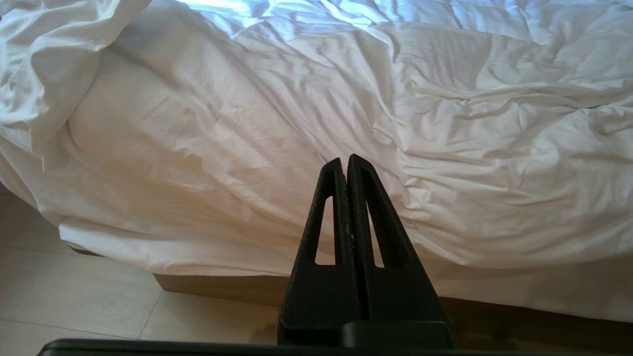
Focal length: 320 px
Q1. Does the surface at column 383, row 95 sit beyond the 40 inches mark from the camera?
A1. no

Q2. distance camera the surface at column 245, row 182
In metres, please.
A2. 0.413 metres

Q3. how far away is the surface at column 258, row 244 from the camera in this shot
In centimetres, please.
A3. 54.1 centimetres

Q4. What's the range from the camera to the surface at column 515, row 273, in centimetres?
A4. 46.8 centimetres

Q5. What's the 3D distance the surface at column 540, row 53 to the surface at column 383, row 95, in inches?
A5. 13.7 inches

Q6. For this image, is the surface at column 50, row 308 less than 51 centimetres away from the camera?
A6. no

